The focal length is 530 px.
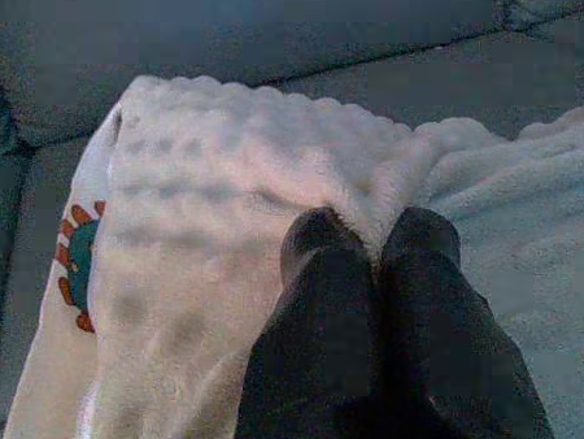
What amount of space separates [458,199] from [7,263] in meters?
0.365

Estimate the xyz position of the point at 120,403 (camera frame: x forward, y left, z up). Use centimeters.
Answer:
(9.9, 3.1, -3.4)

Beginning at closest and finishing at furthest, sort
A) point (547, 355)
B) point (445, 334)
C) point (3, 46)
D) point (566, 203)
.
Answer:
point (445, 334)
point (547, 355)
point (566, 203)
point (3, 46)

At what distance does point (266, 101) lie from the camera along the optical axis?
15.8 centimetres

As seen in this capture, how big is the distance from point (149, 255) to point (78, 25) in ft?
1.374

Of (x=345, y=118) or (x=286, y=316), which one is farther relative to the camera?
(x=345, y=118)

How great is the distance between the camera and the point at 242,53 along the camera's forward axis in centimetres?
49.6

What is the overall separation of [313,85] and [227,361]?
43.6 centimetres

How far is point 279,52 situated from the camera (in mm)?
504

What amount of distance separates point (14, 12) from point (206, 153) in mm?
426

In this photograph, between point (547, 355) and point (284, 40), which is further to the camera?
point (284, 40)

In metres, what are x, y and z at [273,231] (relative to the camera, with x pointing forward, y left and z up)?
(0.110, 0.004, -0.003)

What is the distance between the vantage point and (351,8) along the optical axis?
0.507 m

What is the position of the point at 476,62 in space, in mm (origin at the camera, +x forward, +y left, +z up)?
(498, -181, 153)

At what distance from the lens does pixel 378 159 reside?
0.394 ft

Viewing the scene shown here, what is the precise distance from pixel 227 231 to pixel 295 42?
42.5 cm

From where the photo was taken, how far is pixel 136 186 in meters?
0.145

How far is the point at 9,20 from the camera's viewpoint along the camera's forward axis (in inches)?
18.45

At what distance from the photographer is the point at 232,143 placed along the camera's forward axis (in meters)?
0.136

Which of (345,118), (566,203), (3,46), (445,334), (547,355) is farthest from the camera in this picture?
(3,46)

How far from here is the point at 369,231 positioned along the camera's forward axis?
0.092 m

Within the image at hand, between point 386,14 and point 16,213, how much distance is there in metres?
0.380

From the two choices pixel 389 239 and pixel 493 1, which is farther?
pixel 493 1
